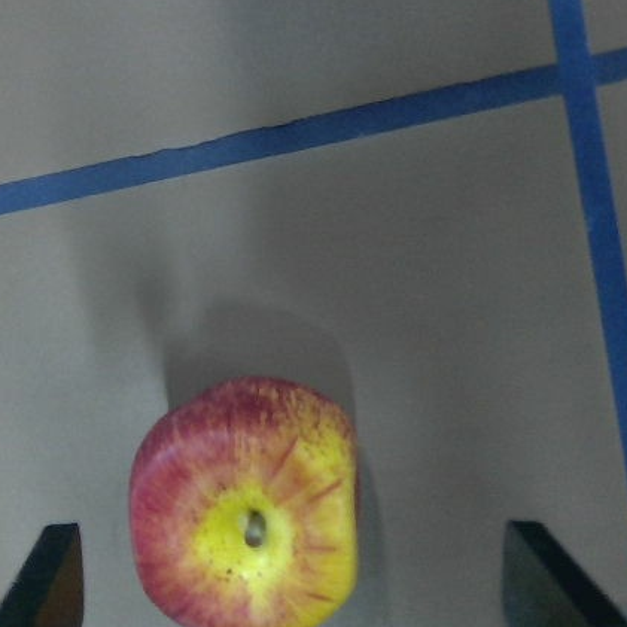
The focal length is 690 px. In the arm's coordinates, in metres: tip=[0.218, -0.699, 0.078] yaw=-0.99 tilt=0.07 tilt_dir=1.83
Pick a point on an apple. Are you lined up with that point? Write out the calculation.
Apple: pixel (243, 483)
Spot straight below the gripper: (294, 491)
Offset right in the image ≈ -0.014 m
Offset up in the image ≈ 0.002 m
Image right, in the arm's axes = (cos(yaw), sin(yaw)) = (cos(-0.99), sin(-0.99)) = (0.549, -0.836)
Image up, in the arm's axes = (-sin(yaw), cos(yaw)) = (0.836, 0.549)
Move = offset right * image right + offset up * image up = -0.014 * (0.549, -0.836) + 0.002 * (0.836, 0.549) = (-0.006, 0.013) m
Target = tip + move = (0.218, -0.699) + (-0.006, 0.013) = (0.212, -0.686) m
Distance to move = sqrt((-0.006)^2 + 0.013^2) = 0.014 m
Lined up (within 0.02 m)? 0.014 < 0.02, so yes
